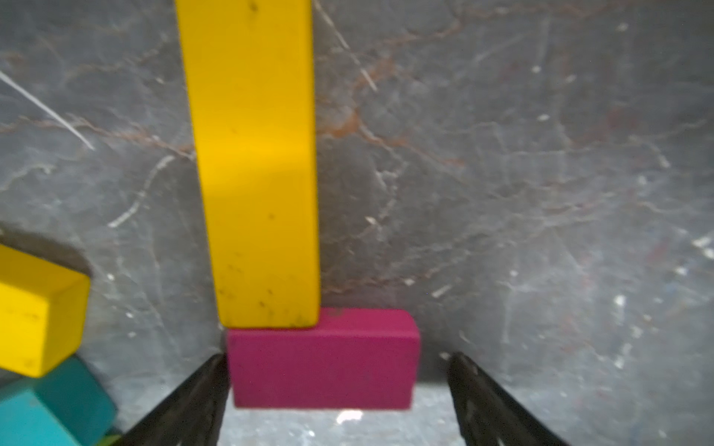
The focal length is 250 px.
Give an estimate of the overall length of the magenta block. (Unit: centimeters)
Answer:
6.0 cm.
